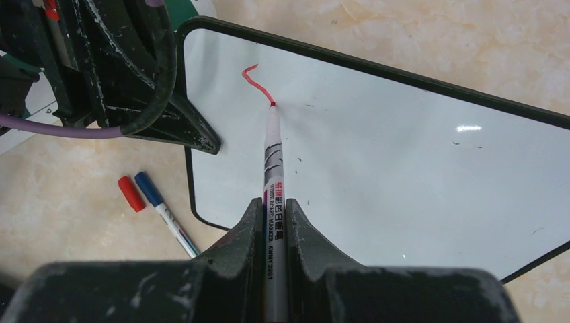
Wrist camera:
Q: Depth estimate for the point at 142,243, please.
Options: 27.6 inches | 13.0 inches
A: 13.0 inches
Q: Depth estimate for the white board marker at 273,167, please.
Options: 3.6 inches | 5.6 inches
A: 5.6 inches
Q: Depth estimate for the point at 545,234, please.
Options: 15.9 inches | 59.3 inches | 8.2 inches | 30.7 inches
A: 8.2 inches
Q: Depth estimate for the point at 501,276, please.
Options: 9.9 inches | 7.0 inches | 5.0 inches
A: 9.9 inches
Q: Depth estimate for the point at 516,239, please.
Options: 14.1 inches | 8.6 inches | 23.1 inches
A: 8.6 inches
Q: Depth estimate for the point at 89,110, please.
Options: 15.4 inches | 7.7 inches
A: 7.7 inches
